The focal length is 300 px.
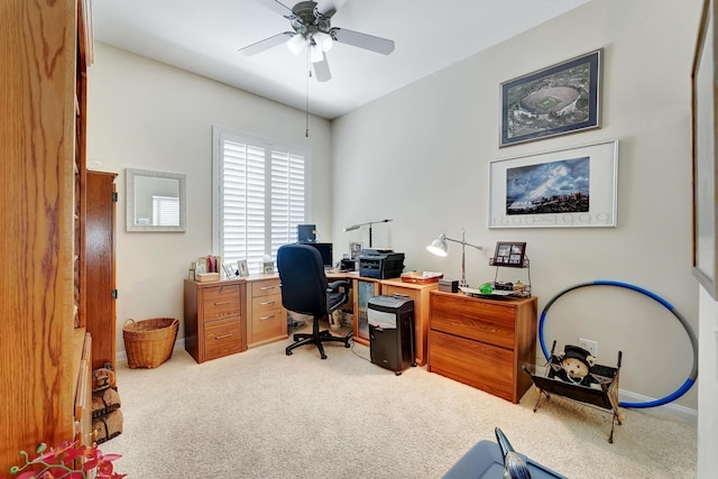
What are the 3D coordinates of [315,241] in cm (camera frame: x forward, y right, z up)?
(406, -58, -3)

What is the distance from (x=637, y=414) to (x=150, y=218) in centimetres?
432

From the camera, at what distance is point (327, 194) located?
4.57 metres

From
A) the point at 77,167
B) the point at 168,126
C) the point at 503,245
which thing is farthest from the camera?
the point at 168,126

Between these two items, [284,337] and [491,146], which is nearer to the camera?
[491,146]

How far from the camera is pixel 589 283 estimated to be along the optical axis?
223 cm

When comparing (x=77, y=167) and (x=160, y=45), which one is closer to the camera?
(x=77, y=167)

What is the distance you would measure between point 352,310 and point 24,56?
11.6ft

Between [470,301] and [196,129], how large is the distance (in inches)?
130

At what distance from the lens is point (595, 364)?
2.17m

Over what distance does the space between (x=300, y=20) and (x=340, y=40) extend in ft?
1.04

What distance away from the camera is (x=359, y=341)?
3.38m

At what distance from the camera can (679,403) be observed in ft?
6.40

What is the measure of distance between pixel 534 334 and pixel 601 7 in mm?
2496

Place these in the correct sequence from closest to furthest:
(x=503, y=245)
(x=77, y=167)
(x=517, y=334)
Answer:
(x=77, y=167)
(x=517, y=334)
(x=503, y=245)

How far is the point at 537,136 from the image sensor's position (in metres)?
2.48

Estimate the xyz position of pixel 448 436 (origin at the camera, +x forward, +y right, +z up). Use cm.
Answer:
(183, 54, -120)

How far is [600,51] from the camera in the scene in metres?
2.18

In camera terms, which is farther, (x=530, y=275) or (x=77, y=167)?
(x=530, y=275)

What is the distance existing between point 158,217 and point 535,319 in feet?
12.0

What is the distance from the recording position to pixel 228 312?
3.05 m

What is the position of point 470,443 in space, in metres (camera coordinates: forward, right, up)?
(1.76, 0.65, -1.20)

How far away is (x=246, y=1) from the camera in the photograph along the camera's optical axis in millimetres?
2225
